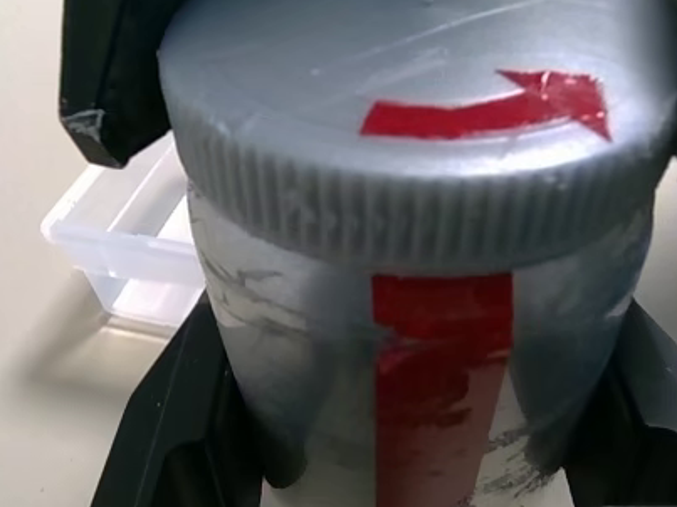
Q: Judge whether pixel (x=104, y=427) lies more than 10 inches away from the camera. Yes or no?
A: No.
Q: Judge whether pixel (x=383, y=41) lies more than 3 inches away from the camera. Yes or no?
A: No.
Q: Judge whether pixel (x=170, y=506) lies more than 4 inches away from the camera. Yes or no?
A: No.
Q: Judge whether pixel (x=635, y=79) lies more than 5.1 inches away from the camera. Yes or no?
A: No.
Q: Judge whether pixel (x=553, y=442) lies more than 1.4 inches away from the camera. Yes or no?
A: Yes.
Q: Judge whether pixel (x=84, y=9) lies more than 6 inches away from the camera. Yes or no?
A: No.
